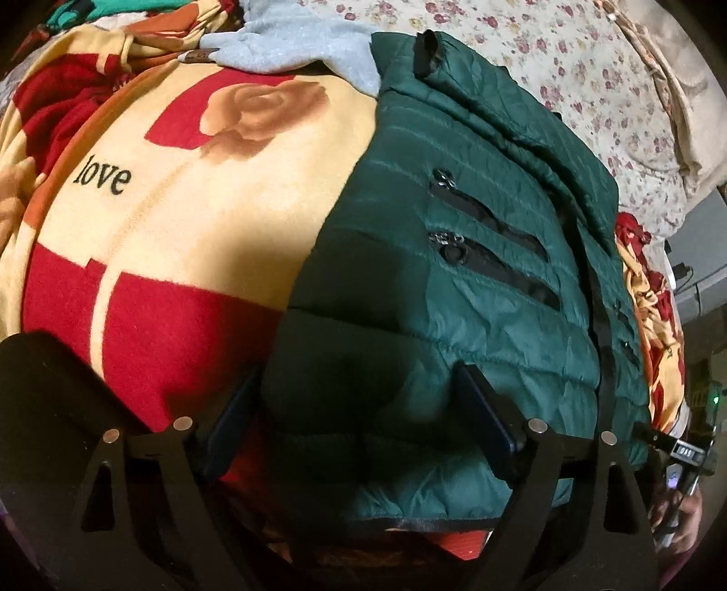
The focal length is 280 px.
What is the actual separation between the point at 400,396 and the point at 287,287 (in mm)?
65

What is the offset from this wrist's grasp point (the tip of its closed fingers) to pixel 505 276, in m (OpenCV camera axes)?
(0.080, -0.047, 0.010)

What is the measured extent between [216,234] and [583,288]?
26.2 centimetres

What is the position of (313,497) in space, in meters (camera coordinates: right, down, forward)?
(-0.017, 0.072, 0.082)

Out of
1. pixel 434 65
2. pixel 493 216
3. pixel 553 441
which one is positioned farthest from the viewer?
pixel 434 65

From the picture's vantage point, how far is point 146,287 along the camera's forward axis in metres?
0.100

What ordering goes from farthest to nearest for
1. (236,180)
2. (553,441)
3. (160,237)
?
(236,180)
(160,237)
(553,441)

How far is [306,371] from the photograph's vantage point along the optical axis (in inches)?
3.69

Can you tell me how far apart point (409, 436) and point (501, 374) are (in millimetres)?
53

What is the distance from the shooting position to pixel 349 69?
0.689ft

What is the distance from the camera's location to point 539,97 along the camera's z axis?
0.335 metres

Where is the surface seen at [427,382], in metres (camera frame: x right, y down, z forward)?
(0.026, 0.032, 0.102)

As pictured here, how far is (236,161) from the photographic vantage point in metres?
0.136

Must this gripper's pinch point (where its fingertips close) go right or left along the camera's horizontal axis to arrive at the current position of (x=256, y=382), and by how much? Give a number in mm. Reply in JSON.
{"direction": "left", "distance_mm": 38}

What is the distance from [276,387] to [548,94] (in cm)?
61.0

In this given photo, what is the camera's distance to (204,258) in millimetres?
113

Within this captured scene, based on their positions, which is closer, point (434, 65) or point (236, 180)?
point (236, 180)

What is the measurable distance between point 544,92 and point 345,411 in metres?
0.594

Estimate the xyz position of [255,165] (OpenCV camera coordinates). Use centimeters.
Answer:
(-5.9, -7.4, 13.7)

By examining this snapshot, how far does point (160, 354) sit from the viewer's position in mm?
94

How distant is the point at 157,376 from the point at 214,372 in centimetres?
2.6

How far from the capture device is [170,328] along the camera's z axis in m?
0.098

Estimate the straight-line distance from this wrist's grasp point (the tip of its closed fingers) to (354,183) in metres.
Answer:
0.092

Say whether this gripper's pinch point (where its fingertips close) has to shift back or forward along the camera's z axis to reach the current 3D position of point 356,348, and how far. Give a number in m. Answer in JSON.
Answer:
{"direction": "back", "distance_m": 0.031}

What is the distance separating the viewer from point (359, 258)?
0.369 ft

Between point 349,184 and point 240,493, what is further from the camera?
point 349,184

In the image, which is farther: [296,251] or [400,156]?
[400,156]
